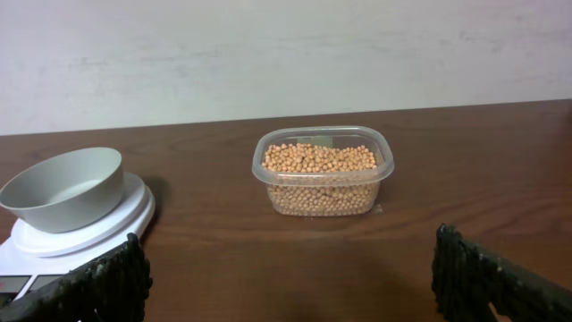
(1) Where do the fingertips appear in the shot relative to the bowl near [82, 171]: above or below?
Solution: below
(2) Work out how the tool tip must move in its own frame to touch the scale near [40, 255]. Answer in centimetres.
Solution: left by 25.1 centimetres, then down by 14.2 centimetres, then forward by 15.5 centimetres
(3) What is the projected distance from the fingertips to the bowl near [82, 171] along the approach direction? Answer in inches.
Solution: about 10.2 inches
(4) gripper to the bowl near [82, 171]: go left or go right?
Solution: left
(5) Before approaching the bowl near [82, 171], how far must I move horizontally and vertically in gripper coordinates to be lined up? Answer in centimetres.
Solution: left by 26.1 centimetres, then down by 9.7 centimetres
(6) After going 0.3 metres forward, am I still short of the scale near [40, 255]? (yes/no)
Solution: no
